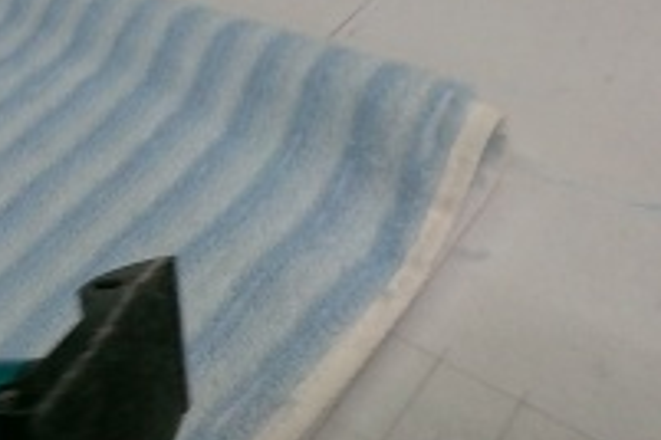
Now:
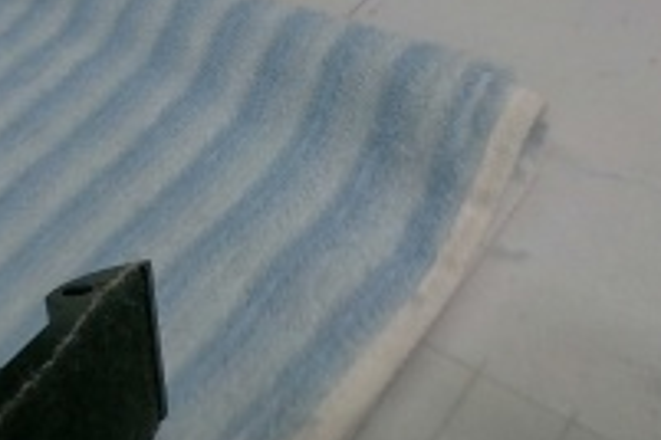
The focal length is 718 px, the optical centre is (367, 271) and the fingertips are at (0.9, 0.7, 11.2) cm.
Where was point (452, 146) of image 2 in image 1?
[418, 156]
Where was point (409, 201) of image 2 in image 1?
[381, 207]
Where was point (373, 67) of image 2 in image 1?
[347, 85]
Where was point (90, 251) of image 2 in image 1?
[91, 254]
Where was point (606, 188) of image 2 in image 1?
[560, 194]
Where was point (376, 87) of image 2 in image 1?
[351, 103]
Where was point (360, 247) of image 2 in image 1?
[336, 249]
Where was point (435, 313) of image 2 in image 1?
[403, 307]
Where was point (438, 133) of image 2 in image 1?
[406, 146]
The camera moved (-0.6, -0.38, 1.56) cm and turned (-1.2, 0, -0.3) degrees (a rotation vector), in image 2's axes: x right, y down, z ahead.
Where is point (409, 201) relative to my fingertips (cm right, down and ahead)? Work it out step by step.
Same point in image 1: (381, 207)
Lens distortion: small
With the camera's turn undone = (381, 207) rotated by (1.2, 0, 0.3) degrees = (381, 192)
Shift in x = 381 − 409 = -28 px
Pixels from centre = 381 − 367 = 14 px
Depth = (focal length × move right − pixels from centre × move ahead) / shift = (718 × (-0.6) − 14 × 1.56) / (-28) = (-430.8 − 21.84) / (-28) = -452.64 / (-28) = 16.2 cm
Right of the camera = (x − centre x) × depth / focal length = (409 − 367) × 16.2 / 718 = 0.9 cm
Down from the camera = (y − centre y) × depth / focal length = (201 − 271) × 16.2 / 718 = -1.6 cm
From the fingertips = (right, down, depth) − fingertips = (0.9, -1.6, 16.2) − (0.9, 0.7, 11.2) = (0.0, -2.3, 5.0) cm
Would closing now pinch that exact spot? no
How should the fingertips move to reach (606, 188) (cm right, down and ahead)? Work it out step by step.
Same point in image 1: (560, 194)
Lens distortion: small
With the camera's turn undone = (560, 194) rotated by (1.2, 0, 0.3) degrees = (561, 180)
Shift in x = 561 − 606 = -45 px
Pixels from centre = 561 − 367 = 194 px
Depth = (focal length × move right − pixels from centre × move ahead) / shift = (718 × (-0.6) − 194 × 1.56) / (-45) = (-430.8 − 302.64) / (-45) = -733.44 / (-45) = 16.3 cm
Right of the camera = (x − centre x) × depth / focal length = (606 − 367) × 16.3 / 718 = 5.4 cm
Down from the camera = (y − centre y) × depth / focal length = (188 − 271) × 16.3 / 718 = -1.9 cm
From the fingertips = (right, down, depth) − fingertips = (5.4, -1.9, 16.3) − (0.9, 0.7, 11.2) = (4.5, -2.6, 5.1) cm
Would closing now pinch that exact spot? no
